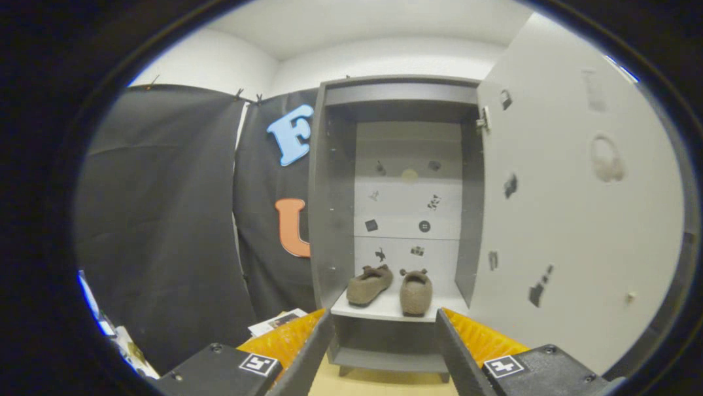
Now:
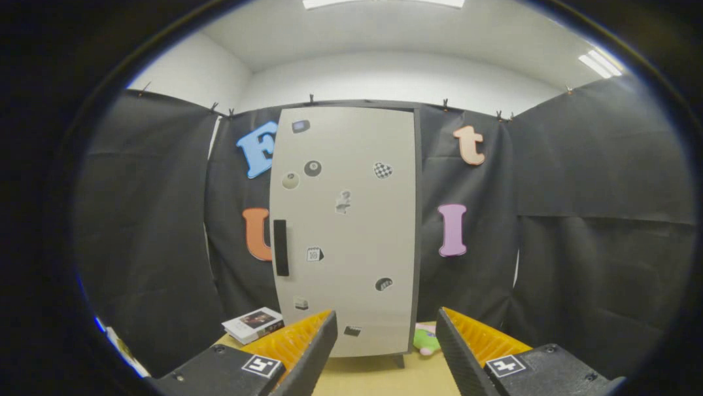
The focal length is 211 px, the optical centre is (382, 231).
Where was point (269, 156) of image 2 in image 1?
[305, 141]
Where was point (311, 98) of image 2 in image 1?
[347, 77]
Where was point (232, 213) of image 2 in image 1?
[264, 204]
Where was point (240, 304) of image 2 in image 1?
[272, 305]
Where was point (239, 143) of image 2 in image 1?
[270, 128]
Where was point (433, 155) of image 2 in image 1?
hidden
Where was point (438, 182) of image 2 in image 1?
hidden
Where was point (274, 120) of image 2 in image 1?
[309, 103]
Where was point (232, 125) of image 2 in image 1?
[261, 110]
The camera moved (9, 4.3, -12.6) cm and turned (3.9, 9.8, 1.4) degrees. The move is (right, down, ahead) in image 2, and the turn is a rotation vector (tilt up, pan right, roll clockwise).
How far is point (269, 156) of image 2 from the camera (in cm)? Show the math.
Same point in image 1: (305, 141)
Lens distortion: too large to triangulate
Depth ≈ 92.0 cm
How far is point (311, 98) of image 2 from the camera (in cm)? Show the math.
Same point in image 1: (347, 77)
Lens distortion: too large to triangulate
Depth ≈ 95.4 cm
